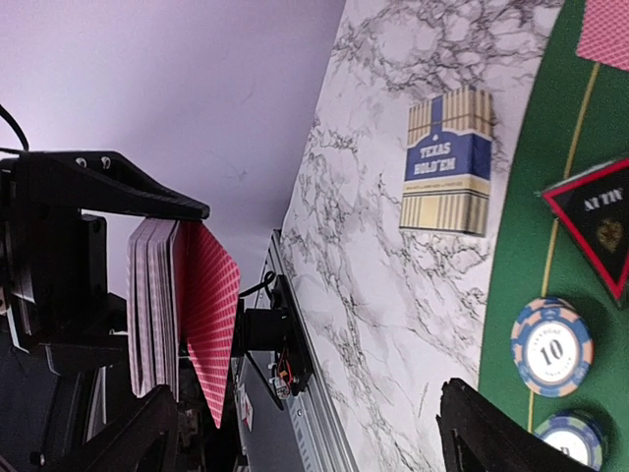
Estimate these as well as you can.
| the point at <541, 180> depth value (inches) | 6 |
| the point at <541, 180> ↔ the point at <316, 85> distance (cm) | 45 |
